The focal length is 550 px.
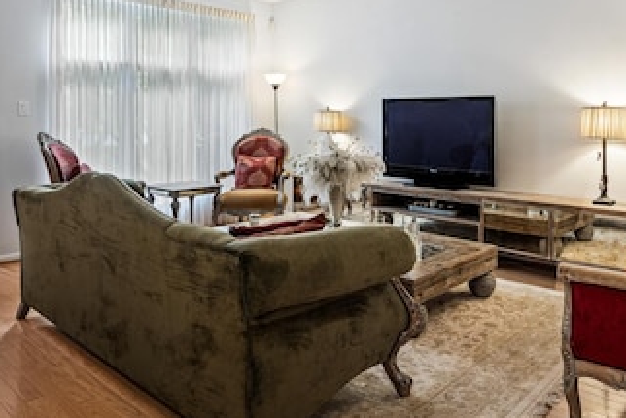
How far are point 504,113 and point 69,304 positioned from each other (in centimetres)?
364

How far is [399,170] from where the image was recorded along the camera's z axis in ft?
16.9

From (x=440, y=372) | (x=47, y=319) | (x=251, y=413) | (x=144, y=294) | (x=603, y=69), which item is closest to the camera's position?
(x=251, y=413)

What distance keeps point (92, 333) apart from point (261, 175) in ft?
10.0

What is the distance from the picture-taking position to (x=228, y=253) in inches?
70.7

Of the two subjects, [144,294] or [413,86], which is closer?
[144,294]

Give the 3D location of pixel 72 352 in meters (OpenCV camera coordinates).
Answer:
(-1.25, 0.74, 3.01)

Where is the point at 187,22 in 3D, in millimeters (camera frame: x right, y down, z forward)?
(-1320, -2001, 5708)

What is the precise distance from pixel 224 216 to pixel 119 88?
5.32 ft

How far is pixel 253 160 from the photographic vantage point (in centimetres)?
568

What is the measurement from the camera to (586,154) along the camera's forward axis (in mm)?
4208

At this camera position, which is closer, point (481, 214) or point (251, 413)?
point (251, 413)

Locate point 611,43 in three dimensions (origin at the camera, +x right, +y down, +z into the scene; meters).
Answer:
(2.29, -1.27, 3.98)

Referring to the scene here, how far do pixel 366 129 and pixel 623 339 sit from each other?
159 inches

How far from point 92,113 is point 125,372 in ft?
10.7

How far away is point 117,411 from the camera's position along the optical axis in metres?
2.43

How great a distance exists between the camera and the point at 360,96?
577cm

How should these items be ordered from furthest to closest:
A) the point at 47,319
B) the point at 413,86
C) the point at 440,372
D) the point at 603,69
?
the point at 413,86 > the point at 603,69 > the point at 47,319 > the point at 440,372

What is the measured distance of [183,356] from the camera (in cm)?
210

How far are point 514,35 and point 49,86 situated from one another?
407 centimetres

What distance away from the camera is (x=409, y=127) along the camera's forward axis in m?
5.06

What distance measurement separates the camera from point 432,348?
2.94 m
